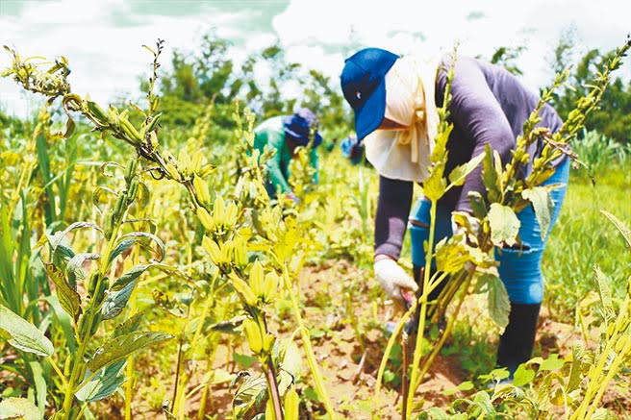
From this vantage point, how far off is the bending farmer @ [407, 155] in feet? A rough figure will do. Format: JSON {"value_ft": 8}
How much is the distance from the blue baseball cap @ [366, 86] to the bending farmer @ [407, 155] in feet? A rough figure will do. Format: JSON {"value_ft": 1}
Depth to the black rubber boot @ [518, 336], please. Measure in feet. A rough figure will do. Format: JSON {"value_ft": 8}
More than 17 feet between the camera and the white head scarf? Format: JSON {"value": false}
